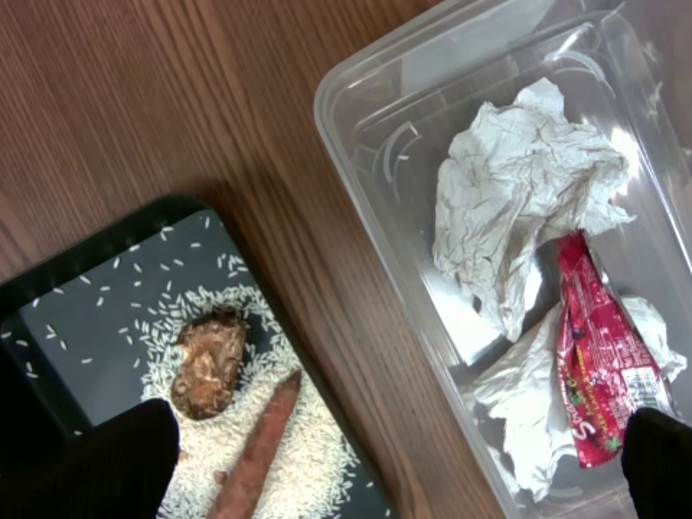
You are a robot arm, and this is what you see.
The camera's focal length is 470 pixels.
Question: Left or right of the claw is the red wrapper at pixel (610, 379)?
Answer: Right.

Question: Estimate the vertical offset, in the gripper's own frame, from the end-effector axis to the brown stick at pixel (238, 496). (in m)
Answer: Down 0.184 meters.

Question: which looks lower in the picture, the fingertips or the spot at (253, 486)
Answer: The spot at (253, 486).

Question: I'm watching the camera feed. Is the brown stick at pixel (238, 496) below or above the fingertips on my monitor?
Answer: Below.

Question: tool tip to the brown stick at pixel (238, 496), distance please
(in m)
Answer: 0.243 meters.

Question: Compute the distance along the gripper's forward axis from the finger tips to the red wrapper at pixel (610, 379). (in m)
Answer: 0.144 meters.

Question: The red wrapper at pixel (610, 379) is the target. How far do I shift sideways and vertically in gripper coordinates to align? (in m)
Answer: Right 0.122 meters, down 0.110 meters.

